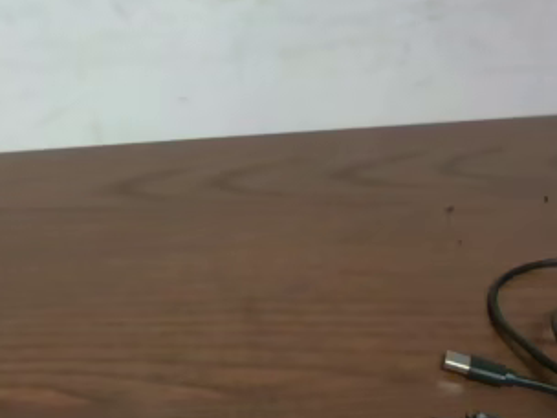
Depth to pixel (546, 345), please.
It's 0.36 m away.
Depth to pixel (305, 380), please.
It's 0.33 m away.
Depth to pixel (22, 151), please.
It's 0.58 m away.
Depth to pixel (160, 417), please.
It's 0.30 m away.
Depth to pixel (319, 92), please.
It's 0.61 m away.
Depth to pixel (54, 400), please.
It's 0.30 m away.
